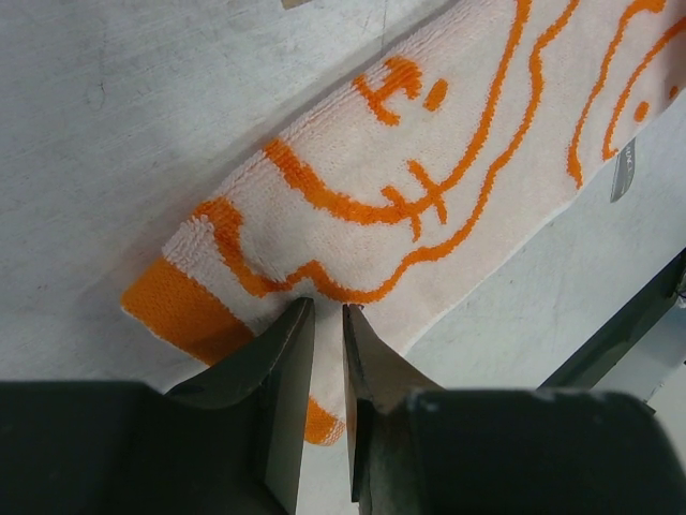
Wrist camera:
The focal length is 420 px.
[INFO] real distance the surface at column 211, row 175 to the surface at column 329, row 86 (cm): 4.2
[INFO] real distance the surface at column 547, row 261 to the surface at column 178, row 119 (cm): 23.5
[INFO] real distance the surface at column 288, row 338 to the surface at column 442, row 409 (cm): 7.6
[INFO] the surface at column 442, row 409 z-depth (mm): 32
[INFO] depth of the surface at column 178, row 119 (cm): 10.0
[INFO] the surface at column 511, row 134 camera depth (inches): 6.6
